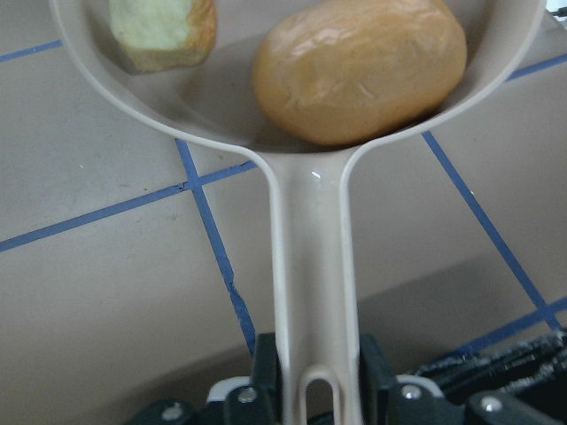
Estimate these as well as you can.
Q: distance camera the spot at (384, 75)
Options: 8.2 cm | 16.8 cm
A: 16.8 cm
Q: What's the range from the camera to the spot at (377, 67)?
Options: 16.7 cm | 26.3 cm | 41.4 cm | 10.6 cm
A: 16.7 cm
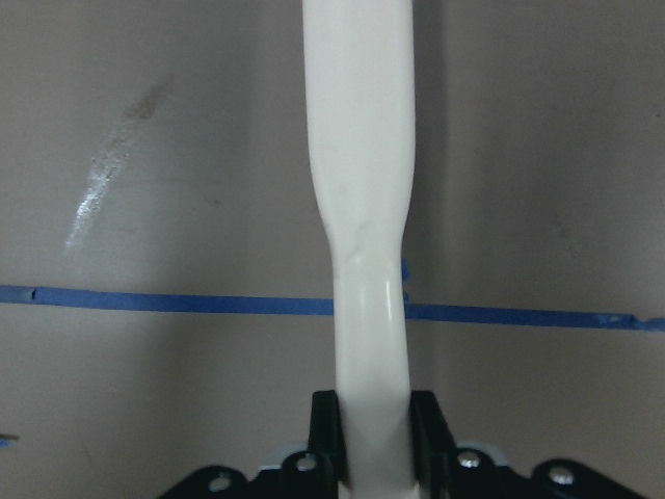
Q: distance camera the spot at (183, 232)
Options: 27.6 cm | 16.2 cm | 47.0 cm | 80.2 cm
A: 27.6 cm
Q: What's the range from the camera to the spot at (407, 183)?
Options: 17.3 cm | 32.4 cm | 9.2 cm
A: 17.3 cm
